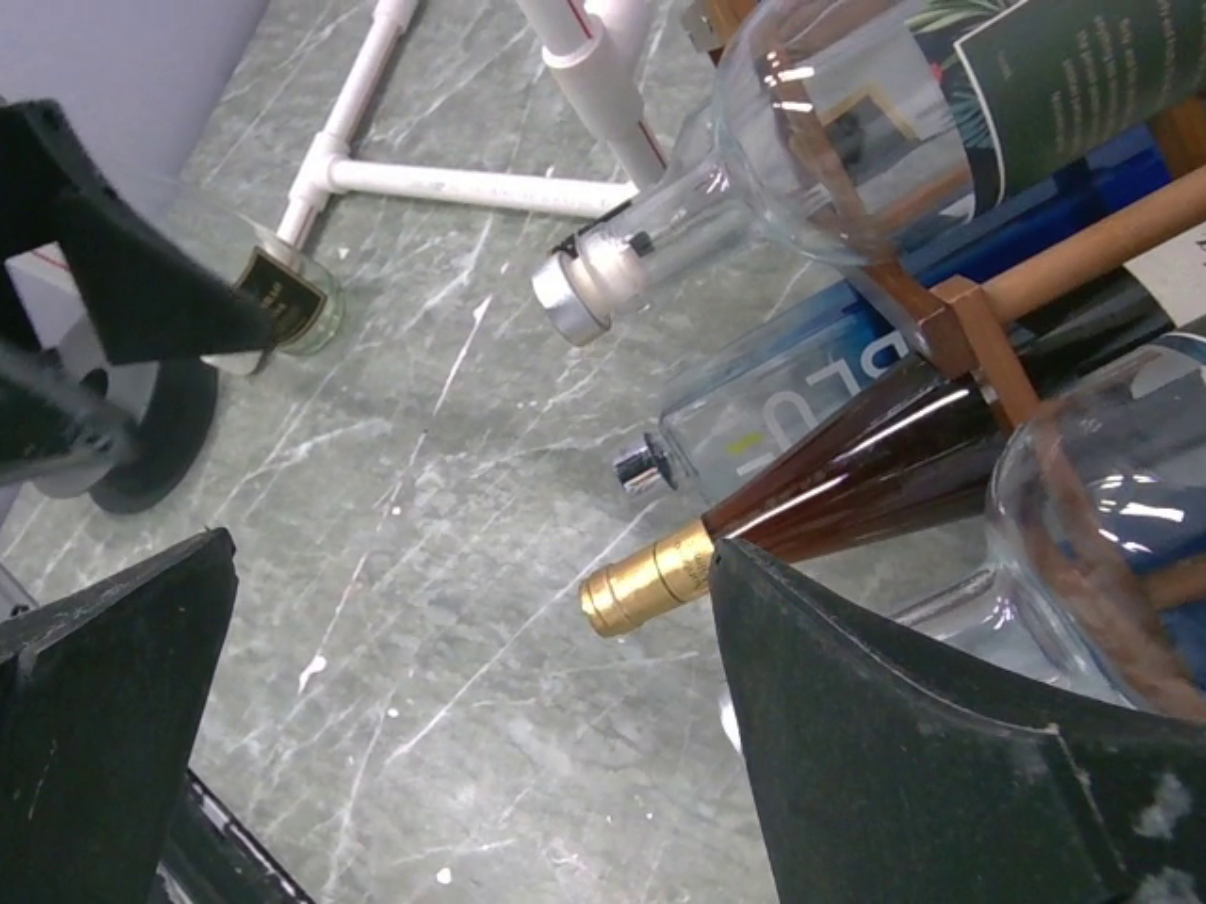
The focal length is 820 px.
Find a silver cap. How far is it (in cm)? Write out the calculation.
Pixel: (577, 324)
Edges: (543, 262), (590, 341)
Size in the image = √((590 - 543)² + (341 - 262)²) = 92 px
Actual size ≈ 3.2 cm
Distance = focal length × actual size / size in the image = 820 × 3.2 / 92 = 28.5 cm
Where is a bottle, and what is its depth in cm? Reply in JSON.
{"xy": [894, 112], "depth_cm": 21.8}
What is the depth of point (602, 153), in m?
0.608
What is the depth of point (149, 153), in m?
0.912
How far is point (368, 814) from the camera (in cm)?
54.1
